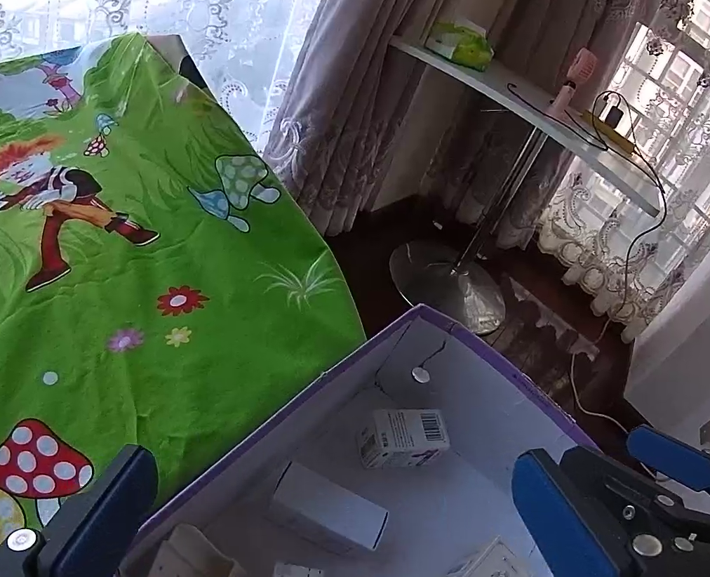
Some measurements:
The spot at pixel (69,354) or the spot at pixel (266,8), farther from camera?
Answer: the spot at pixel (266,8)
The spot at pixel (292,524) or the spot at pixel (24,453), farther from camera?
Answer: the spot at pixel (292,524)
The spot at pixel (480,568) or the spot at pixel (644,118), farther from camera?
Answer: the spot at pixel (644,118)
